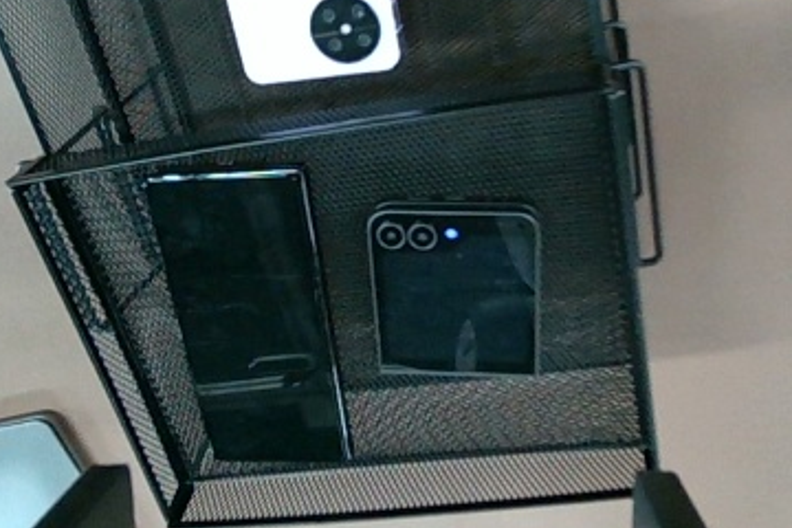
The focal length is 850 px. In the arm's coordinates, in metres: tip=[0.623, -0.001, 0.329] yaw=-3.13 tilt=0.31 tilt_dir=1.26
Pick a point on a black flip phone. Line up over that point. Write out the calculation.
Black flip phone: pixel (234, 232)
Spot straight below the gripper: (481, 53)
Error right in the image ≈ -0.102 m
Error up in the image ≈ -0.049 m
Image right, in the arm's axes = (cos(yaw), sin(yaw)) = (cos(-3.13), sin(-3.13)) = (-1.000, -0.012)
Image up, in the arm's axes = (-sin(yaw), cos(yaw)) = (0.012, -1.000)
Move = error right × image right + error up × image up = -0.102 × (-1.000, -0.012) + (-0.049) × (0.012, -1.000) = (0.101, 0.050) m
Goal = tip + move = (0.623, -0.001) + (0.101, 0.050) = (0.724, 0.049) m
Length of the move = √(0.101² + 0.050²) = 0.113 m
Lined up to begin with (within 0.02 m)? 0.113 ≥ 0.02, so no
